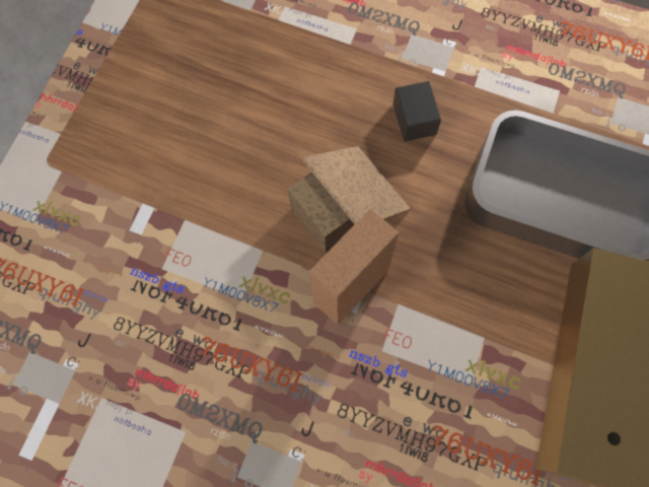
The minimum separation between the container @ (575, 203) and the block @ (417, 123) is 48 millimeters.
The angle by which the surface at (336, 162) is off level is 41°.
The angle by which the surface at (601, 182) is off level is 0°.
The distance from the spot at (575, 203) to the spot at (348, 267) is 271 millimeters.
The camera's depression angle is 72°.
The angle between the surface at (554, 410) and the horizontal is 90°.
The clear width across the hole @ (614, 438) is 11 millimeters.
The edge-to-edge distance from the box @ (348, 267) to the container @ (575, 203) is 99 millimeters.
